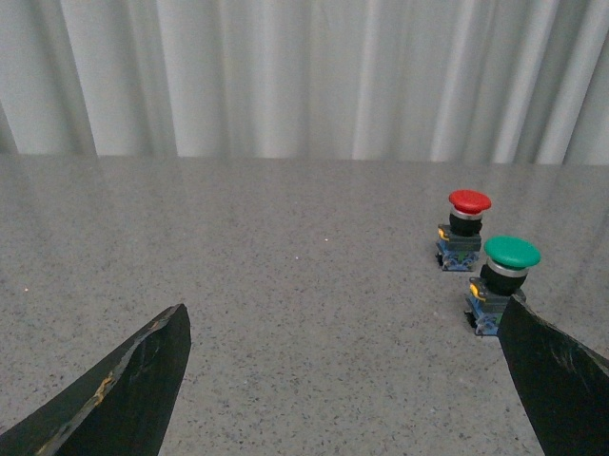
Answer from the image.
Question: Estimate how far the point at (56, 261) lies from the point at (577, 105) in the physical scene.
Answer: 31.6 in

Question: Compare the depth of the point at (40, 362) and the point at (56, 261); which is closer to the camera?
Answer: the point at (40, 362)

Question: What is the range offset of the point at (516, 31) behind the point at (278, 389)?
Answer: 13.4 in

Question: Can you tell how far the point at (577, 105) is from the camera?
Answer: 25.2 in

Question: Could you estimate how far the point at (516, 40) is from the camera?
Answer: 23.8 in

